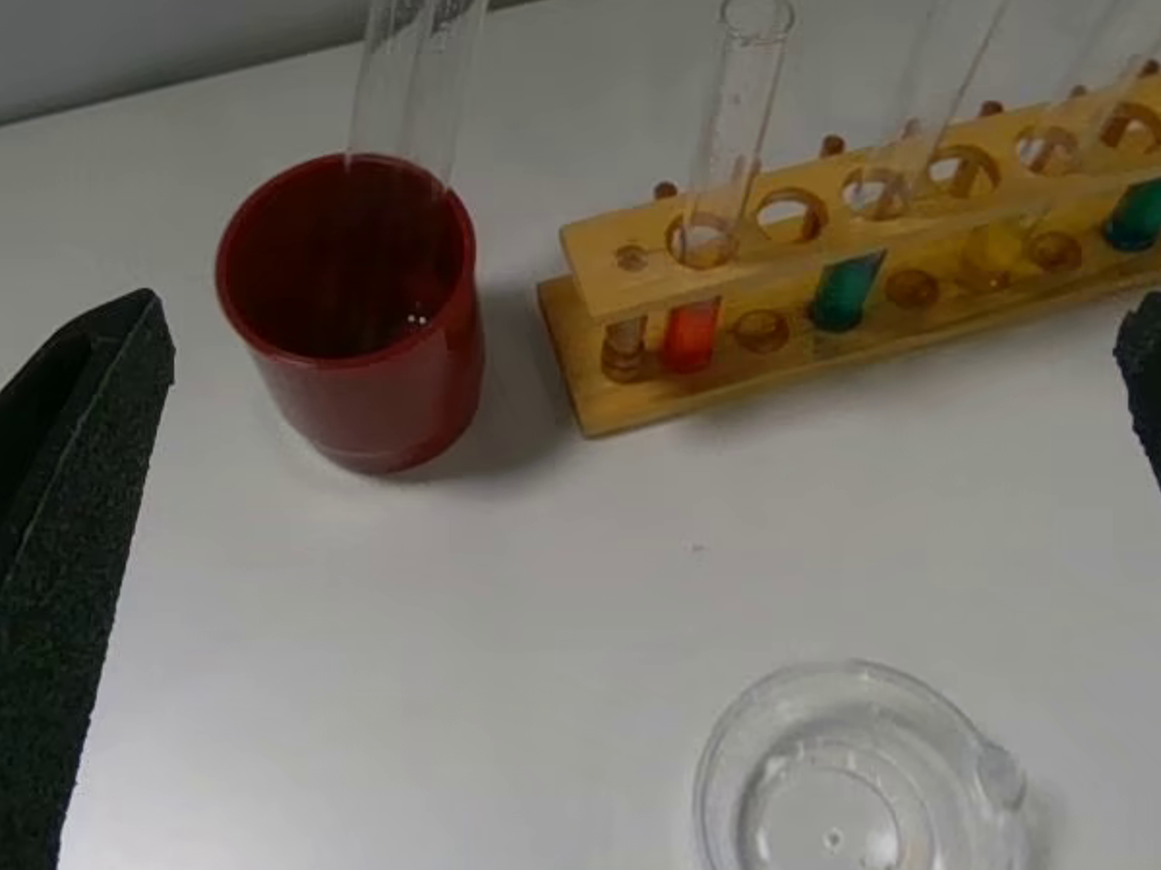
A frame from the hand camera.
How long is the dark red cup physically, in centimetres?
close to 11.1 cm
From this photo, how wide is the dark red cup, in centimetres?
Probably around 7.9 cm.
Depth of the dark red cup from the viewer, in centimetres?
Around 42.7 cm.
